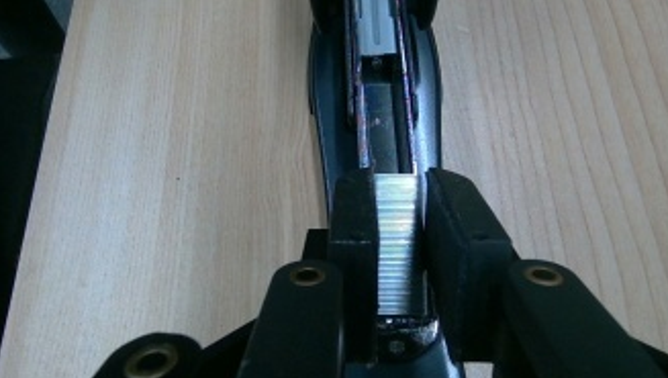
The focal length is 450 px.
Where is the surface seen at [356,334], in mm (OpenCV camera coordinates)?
(4, 26, 79)

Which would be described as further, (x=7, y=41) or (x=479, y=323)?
(x=7, y=41)

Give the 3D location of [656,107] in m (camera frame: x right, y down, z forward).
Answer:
(0.135, -0.034, 0.175)

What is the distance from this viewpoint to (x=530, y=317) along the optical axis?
61 millimetres

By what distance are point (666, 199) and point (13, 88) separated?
0.370 metres

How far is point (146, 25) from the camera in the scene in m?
0.208

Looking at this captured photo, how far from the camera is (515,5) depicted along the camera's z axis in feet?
0.647

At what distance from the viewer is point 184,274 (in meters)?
0.169

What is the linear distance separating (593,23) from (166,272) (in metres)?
0.209

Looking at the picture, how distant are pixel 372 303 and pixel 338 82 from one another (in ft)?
0.363

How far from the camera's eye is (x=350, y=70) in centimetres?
14.6

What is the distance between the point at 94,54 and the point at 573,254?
0.716 feet

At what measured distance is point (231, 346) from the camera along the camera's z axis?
0.068 metres

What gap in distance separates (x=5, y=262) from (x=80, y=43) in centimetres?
11.8

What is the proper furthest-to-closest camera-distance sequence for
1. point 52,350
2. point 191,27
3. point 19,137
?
point 19,137
point 191,27
point 52,350

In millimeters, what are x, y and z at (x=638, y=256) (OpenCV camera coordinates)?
(113, 25, 157)

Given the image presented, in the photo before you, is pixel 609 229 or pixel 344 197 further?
pixel 609 229

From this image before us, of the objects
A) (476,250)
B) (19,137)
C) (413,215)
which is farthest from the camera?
(19,137)

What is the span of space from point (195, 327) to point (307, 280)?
105 mm

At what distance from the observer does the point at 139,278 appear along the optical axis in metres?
0.170

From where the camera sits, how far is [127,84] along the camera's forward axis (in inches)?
7.79

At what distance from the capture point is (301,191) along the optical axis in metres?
0.176

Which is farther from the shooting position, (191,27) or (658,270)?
(191,27)
